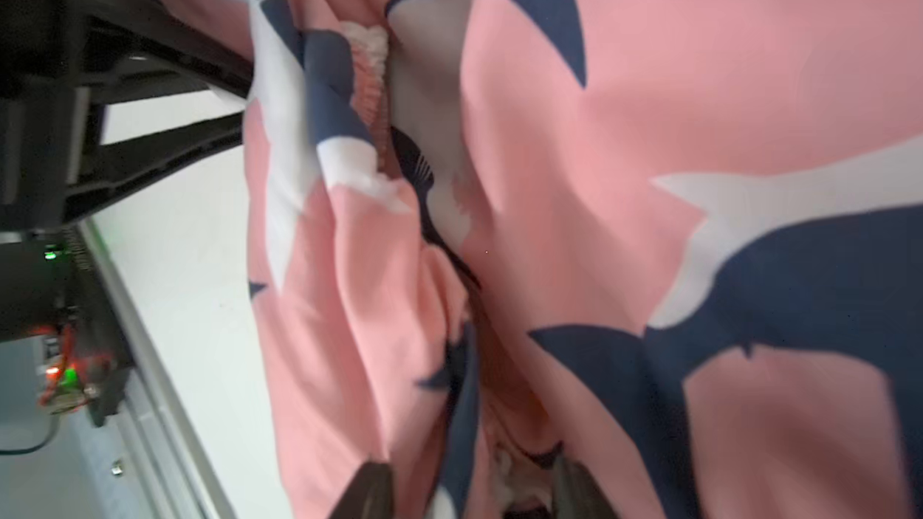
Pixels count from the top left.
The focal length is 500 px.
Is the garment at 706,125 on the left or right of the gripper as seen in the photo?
right
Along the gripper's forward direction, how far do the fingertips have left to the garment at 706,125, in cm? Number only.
3.5
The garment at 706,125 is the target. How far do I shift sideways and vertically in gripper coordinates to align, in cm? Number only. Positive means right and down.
(5.0, -5.7)
